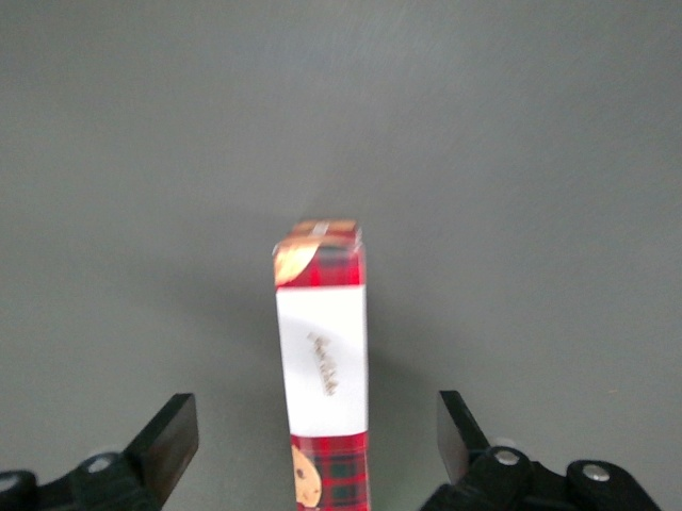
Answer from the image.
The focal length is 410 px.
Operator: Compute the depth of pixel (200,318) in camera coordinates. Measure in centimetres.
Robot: 28.2
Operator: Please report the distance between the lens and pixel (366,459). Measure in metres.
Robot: 0.221
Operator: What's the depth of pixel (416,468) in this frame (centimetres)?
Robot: 30.2
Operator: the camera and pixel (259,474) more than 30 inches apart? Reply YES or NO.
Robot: NO
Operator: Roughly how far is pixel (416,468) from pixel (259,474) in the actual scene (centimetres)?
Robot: 11.7
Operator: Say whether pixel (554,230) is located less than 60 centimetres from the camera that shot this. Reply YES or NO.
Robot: YES
